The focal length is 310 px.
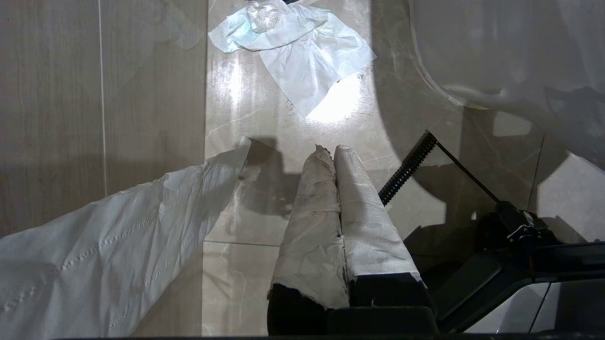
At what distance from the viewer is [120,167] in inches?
12.16

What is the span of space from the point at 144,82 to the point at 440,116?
0.48 meters

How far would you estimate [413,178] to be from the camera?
574 mm

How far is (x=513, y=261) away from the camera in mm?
367

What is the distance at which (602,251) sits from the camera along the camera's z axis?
369mm

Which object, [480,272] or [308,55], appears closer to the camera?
[480,272]

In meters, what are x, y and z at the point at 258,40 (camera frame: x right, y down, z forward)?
(-0.077, -0.226, 0.519)

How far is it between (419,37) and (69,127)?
1.697 feet

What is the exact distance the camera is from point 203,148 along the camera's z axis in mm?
543

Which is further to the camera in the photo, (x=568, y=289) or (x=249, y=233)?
(x=249, y=233)

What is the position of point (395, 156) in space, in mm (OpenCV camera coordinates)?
(171, -32, 565)

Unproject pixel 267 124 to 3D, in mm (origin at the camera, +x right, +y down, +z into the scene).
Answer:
(-65, -88, 548)

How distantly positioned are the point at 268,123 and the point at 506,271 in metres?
0.41

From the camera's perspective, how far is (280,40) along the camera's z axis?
0.52 m

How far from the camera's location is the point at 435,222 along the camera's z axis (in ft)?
1.95

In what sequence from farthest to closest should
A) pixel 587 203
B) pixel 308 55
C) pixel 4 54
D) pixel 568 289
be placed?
pixel 587 203
pixel 308 55
pixel 568 289
pixel 4 54

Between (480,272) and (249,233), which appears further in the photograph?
(249,233)

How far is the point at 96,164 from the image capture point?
273 millimetres

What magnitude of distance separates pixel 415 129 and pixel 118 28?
471 mm

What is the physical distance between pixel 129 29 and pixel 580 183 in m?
0.79

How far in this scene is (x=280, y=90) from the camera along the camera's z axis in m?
0.54

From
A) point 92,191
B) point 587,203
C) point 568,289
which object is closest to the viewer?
point 92,191

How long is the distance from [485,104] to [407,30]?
0.600ft
